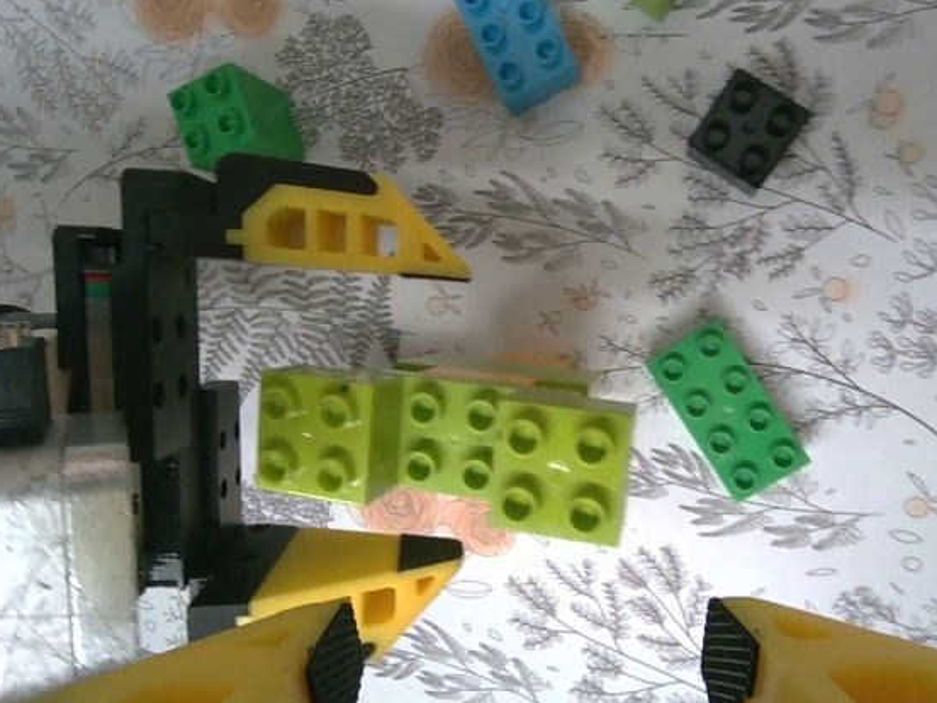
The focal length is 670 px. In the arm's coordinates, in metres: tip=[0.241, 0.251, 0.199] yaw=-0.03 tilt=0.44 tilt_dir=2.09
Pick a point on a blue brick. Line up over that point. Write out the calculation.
Blue brick: at (513, 26)
Going straight down, the gripper lands at: (591, 517)
Gap right in the picture ~ -0.041 m
Gap up in the picture ~ 0.158 m
Picture right, in the arm's axes = (cos(yaw), sin(yaw)) = (cos(-0.03), sin(-0.03)) = (1.000, -0.030)
Picture up, in the arm's axes = (-sin(yaw), cos(yaw)) = (0.030, 1.000)
Move = gap right * picture right + gap up * picture up = -0.041 * (1.000, -0.030) + 0.158 * (0.030, 1.000) = (-0.036, 0.159) m
New position = tip + move = (0.241, 0.251) + (-0.036, 0.159) = (0.205, 0.410) m
Distance to move = sqrt((-0.036)**2 + 0.159**2) = 0.163 m
Lined up before moving (within 0.02 m)? 0.163 >= 0.02, so no
